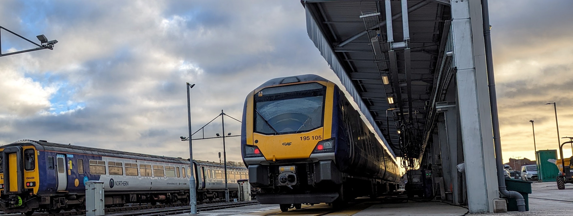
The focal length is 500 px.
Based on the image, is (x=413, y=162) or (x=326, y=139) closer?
(x=326, y=139)

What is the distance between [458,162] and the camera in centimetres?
1230

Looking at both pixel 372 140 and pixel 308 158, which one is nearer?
pixel 308 158

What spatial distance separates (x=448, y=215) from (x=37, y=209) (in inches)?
607

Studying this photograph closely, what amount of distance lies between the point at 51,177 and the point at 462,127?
13877mm

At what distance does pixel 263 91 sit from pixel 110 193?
37.3 feet

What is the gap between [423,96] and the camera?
67.1 feet

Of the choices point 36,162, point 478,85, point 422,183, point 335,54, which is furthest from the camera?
point 422,183

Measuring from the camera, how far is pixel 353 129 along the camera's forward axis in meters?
12.5

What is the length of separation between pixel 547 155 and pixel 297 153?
26.9 m

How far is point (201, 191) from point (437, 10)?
70.3 feet

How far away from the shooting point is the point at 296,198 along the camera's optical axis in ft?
35.3

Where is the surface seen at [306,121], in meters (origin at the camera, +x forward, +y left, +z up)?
(10.82, -0.44, -0.29)

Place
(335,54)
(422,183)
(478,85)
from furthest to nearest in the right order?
(422,183)
(335,54)
(478,85)

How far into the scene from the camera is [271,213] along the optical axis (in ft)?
39.2

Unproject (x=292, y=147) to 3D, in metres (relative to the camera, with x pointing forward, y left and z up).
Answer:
(10.59, -0.12, -0.84)

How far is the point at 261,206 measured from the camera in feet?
56.1

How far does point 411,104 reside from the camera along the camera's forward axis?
59.1 ft

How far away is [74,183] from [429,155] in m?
17.3

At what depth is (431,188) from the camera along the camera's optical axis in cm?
2028

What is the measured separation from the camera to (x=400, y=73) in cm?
1642

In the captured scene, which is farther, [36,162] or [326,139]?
[36,162]

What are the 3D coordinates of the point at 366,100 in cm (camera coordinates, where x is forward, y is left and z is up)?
(2152, -340, 30)
